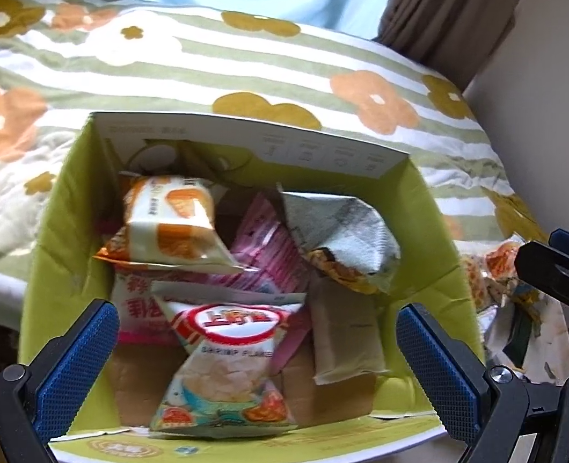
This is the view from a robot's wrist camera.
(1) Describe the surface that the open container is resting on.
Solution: It is resting on a surface covered with a striped, floral-patterned cloth.
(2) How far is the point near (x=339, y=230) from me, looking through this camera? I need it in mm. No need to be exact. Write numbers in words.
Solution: Two hundred seventy-seven millimetres
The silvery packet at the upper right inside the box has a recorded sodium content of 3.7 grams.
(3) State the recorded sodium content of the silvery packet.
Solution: The recorded sodium content of the silvery packet is 3.7 grams.
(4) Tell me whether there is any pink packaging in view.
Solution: Yes, there is pink packaging in view.
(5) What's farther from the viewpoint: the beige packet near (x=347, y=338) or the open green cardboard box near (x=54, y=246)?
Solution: The beige packet
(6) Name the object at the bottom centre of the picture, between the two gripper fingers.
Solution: A colourful snack packet
